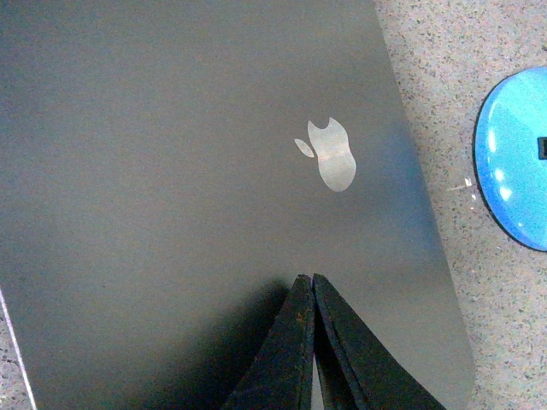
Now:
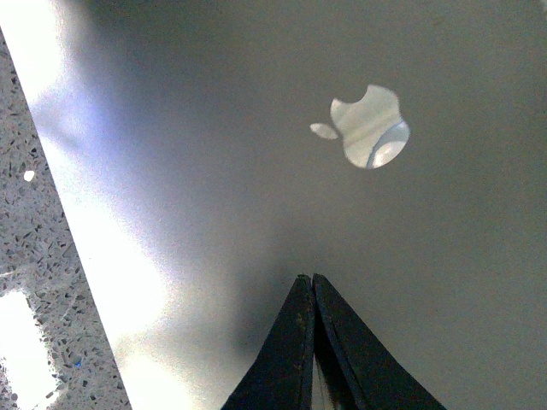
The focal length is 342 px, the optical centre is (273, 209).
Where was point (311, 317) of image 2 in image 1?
on the gripper
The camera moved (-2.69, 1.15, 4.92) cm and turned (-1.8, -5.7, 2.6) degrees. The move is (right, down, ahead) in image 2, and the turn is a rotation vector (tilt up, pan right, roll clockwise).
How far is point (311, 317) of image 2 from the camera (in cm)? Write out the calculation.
Same point in image 1: it moves with the camera, so can't triangulate
Depth: about 7.8 cm
